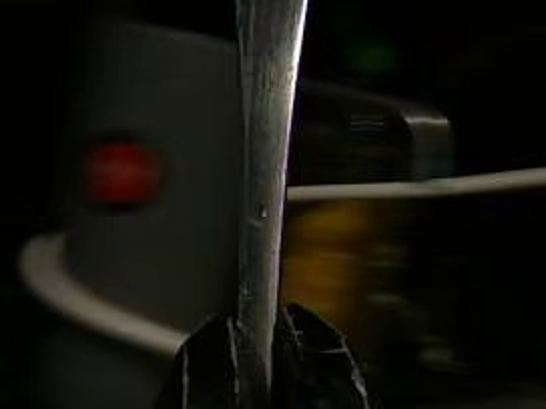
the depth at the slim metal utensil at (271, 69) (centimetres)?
10.1 cm
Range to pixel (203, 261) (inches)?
18.7 in
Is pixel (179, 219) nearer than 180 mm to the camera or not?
nope
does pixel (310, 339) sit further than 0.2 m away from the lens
nope
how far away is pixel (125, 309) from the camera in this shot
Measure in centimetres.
46.0 cm
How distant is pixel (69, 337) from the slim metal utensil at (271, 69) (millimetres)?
399 mm
